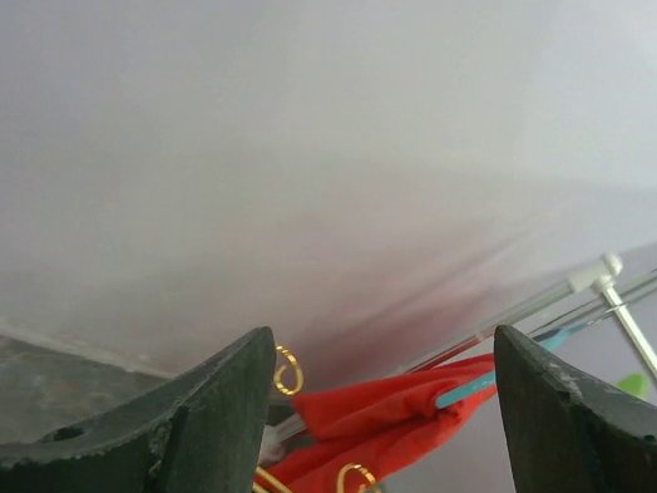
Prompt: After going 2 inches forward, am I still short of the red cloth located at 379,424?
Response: Yes

